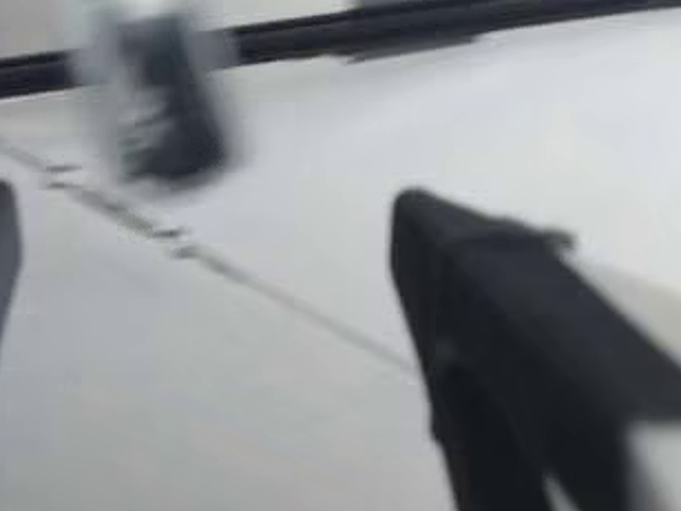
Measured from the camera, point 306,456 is 72.8 cm away.
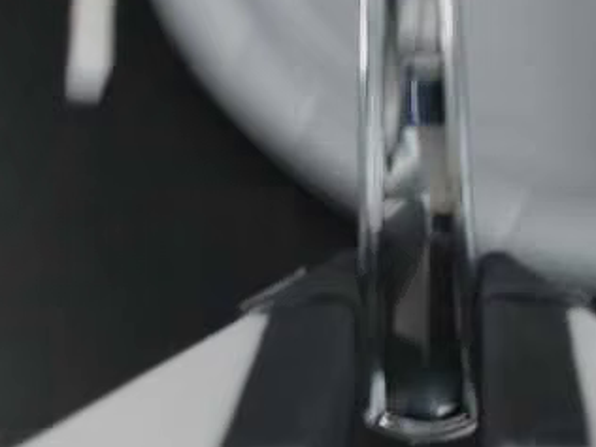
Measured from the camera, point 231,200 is 30.0 cm away.
